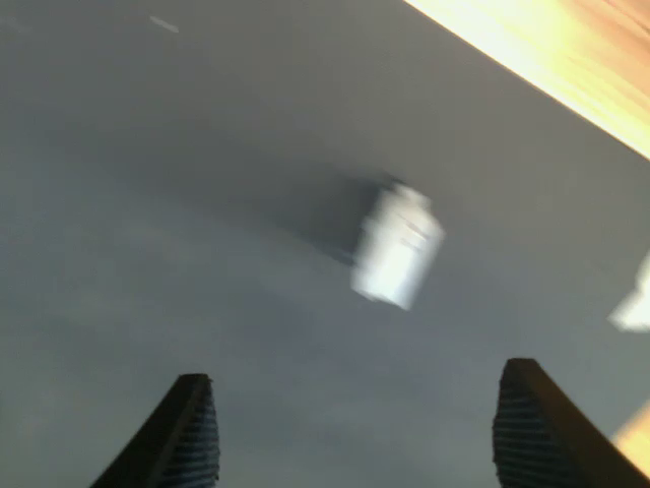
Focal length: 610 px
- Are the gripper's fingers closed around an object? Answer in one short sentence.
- No, the fingers are apart with nothing held between them.
- How far does the camera sit from the spot seen at (397, 258)? No need to be exact. Write numbers in words.
- one hundred sixty millimetres
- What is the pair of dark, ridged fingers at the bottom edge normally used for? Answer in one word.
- Gripping
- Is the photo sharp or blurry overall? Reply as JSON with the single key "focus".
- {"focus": "blurry"}
